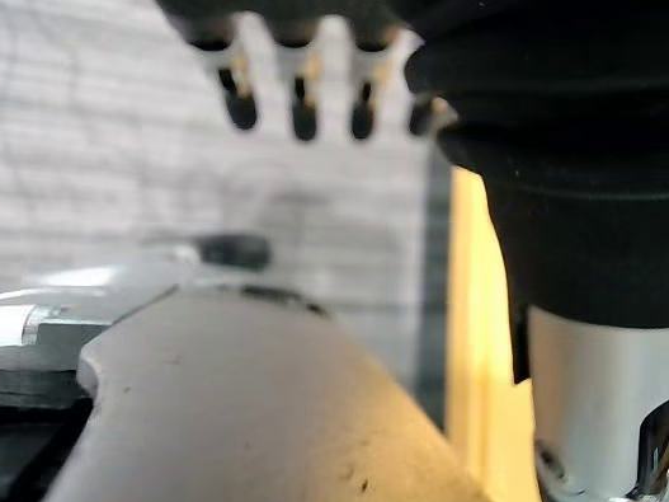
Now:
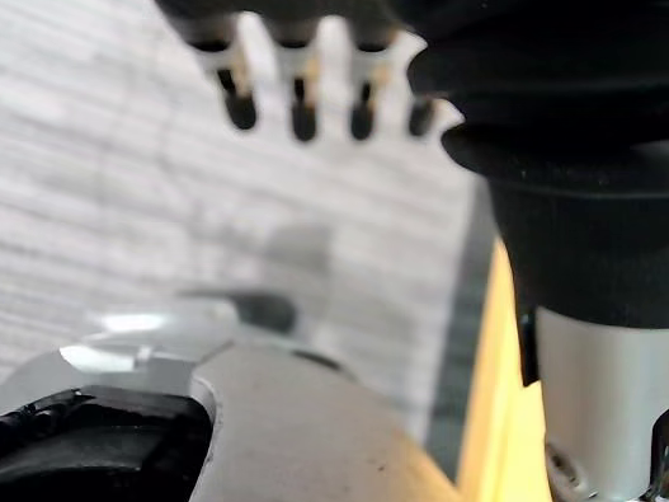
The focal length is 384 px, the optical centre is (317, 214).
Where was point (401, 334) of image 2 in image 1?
[380, 245]
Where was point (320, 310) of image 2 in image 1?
[294, 236]
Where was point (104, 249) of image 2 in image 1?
[51, 215]
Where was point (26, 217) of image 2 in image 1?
out of view
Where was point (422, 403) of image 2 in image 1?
[411, 306]
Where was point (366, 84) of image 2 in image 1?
on the gripper
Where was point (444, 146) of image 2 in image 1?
on the gripper
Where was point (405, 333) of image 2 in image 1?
[384, 243]
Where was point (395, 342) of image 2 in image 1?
[375, 253]
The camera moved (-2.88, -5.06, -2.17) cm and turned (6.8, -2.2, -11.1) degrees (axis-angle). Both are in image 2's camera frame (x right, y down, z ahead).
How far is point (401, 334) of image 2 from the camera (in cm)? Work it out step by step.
In image 1: (380, 245)
Lens distortion: small
Without the rotation = (380, 245) rotated by (-6.8, 2.2, 11.1) degrees = (385, 305)
Parallax in y = 305 - 334 = -29 px
Pixels from centre = 305 - 214 = 91 px
Depth = (focal length * move down - pixels from centre * move ahead) / parallax = (384 * (-5.06) - 91 * (-2.17)) / (-29) = (-1943.04 - (-197.47)) / (-29) = -1745.57 / (-29) = 60.2 cm
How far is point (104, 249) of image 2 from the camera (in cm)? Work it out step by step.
In image 1: (51, 215)
Lens distortion: small
Without the rotation = (51, 215) rotated by (-6.8, 2.2, 11.1) degrees = (73, 211)
Parallax in y = 211 - 249 = -38 px
Pixels from centre = 211 - 214 = -3 px
Depth = (focal length * move down - pixels from centre * move ahead) / parallax = (384 * (-5.06) - (-3) * (-2.17)) / (-38) = (-1943.04 - 6.51) / (-38) = -1949.55 / (-38) = 51.3 cm
